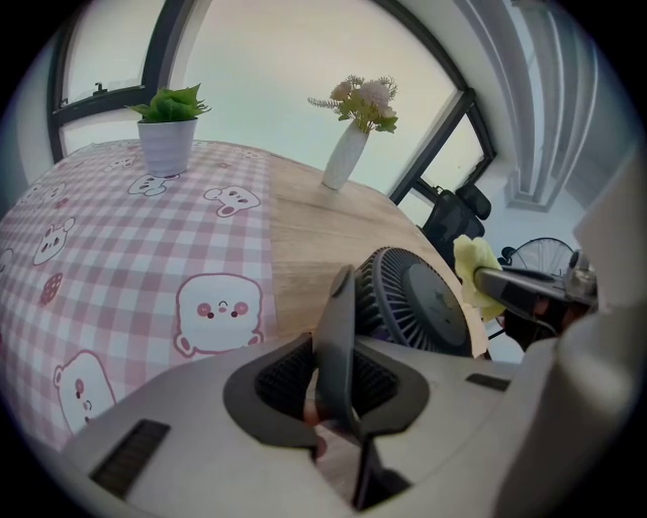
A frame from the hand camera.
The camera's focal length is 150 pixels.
The depth of point (398, 315) is 9.0 centimeters.
Of point (414, 210) and the grille seen at (420, 304), the lower depth value goes to the grille seen at (420, 304).
From the viewpoint of this photo, point (449, 154) is 94.1 centimeters away.
